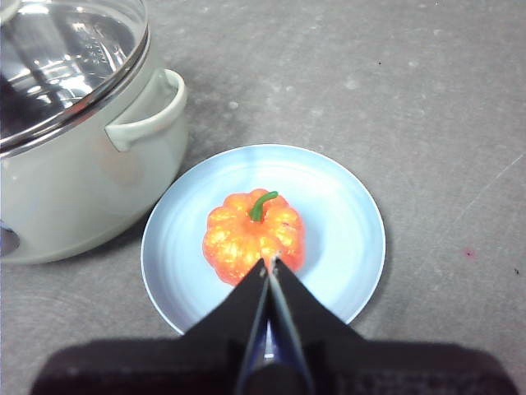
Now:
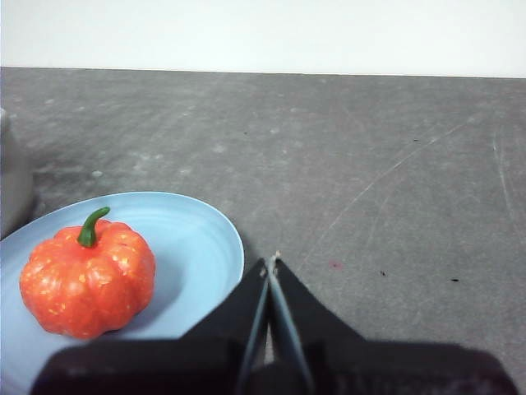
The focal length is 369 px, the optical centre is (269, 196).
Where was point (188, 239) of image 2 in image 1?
[325, 200]
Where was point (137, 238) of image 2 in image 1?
[296, 217]
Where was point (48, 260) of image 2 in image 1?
[228, 232]
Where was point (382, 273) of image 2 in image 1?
[516, 271]
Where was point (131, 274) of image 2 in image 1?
[293, 253]
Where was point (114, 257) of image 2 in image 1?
[281, 238]
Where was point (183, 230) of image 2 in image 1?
[320, 189]
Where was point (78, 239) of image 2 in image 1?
[249, 213]
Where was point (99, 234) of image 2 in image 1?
[265, 209]
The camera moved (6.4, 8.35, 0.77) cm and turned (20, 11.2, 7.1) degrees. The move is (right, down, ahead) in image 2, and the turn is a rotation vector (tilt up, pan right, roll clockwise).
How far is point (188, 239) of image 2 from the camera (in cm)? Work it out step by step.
In image 1: (325, 200)
Lens distortion: small
Corrected for the turn = (325, 200) rotated by (-20, -11.2, -7.1) degrees = (262, 331)
Parallax in y = 331 - 239 = 92 px
Pixels from centre = 331 - 196 = 135 px
Depth = (focal length * move down - pixels from centre * move ahead) / parallax = (369 * 8.35 - 135 * 0.77) / 92 = (3081.15 - 103.95) / 92 = 2977.2 / 92 = 32.4 cm
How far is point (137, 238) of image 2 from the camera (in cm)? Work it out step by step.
In image 1: (296, 217)
Lens distortion: small
Corrected for the turn = (296, 217) rotated by (-20, -11.2, -7.1) degrees = (233, 356)
Parallax in y = 356 - 238 = 118 px
Pixels from centre = 356 - 196 = 160 px
Depth = (focal length * move down - pixels from centre * move ahead) / parallax = (369 * 8.35 - 160 * 0.77) / 118 = (3081.15 - 123.2) / 118 = 2957.95 / 118 = 25.1 cm
